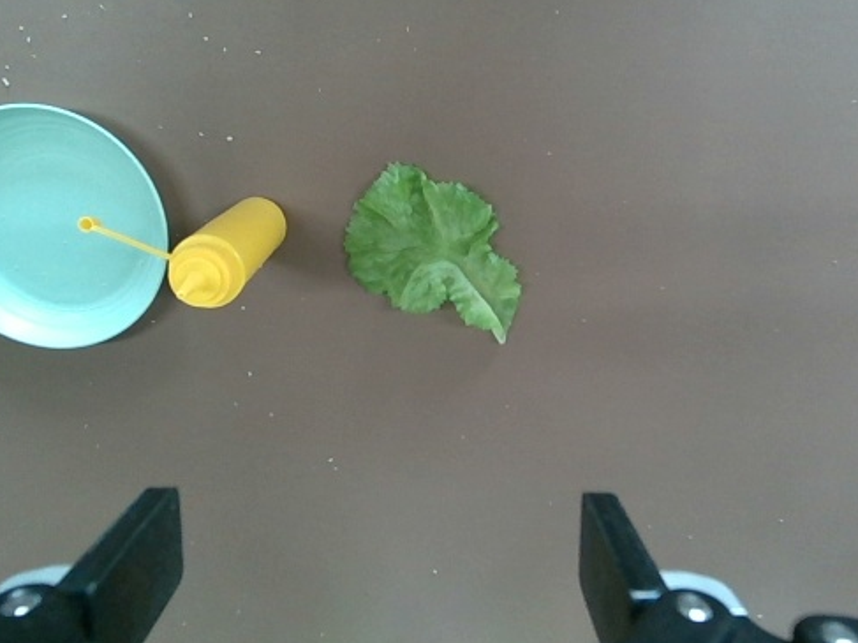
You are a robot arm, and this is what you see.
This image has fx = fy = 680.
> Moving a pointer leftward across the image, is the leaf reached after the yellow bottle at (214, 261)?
no
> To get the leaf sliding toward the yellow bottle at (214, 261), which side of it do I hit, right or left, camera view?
right
